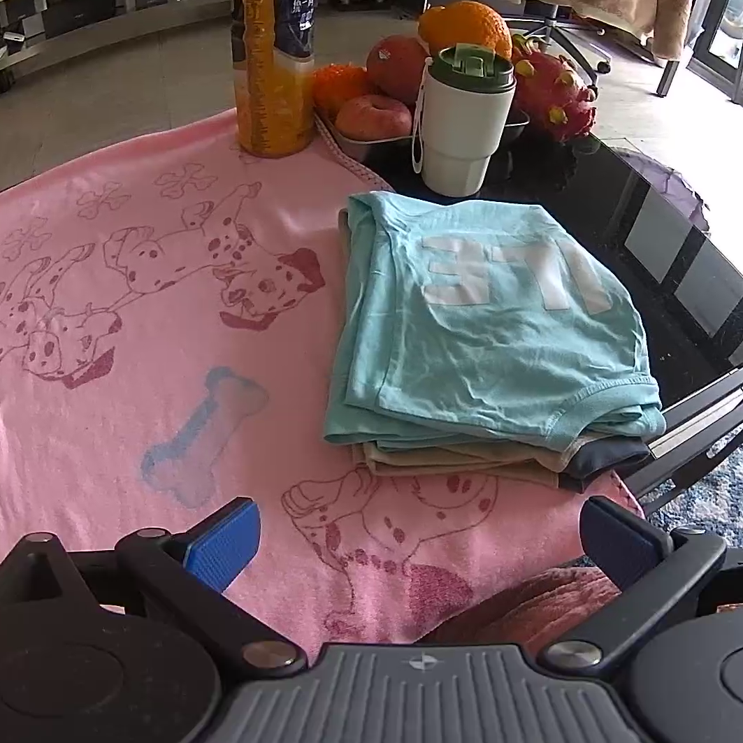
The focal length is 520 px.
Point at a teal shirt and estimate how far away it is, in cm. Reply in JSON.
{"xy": [484, 320], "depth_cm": 36.0}
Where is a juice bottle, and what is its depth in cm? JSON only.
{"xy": [272, 37], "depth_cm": 42.3}
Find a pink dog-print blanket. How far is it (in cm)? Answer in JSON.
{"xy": [44, 334], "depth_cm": 37.1}
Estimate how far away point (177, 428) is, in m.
0.341
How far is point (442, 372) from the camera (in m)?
0.345
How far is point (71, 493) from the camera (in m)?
0.299
